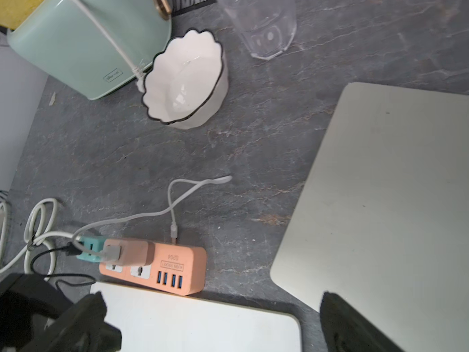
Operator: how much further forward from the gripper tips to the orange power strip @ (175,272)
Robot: 127 mm.
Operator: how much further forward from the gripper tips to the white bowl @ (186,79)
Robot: 327 mm.
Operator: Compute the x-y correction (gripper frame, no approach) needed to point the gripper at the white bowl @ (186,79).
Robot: Go 46 mm left and 53 mm up.
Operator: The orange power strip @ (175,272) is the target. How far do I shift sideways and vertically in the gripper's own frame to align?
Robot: Shift 46 mm left and 125 mm down.
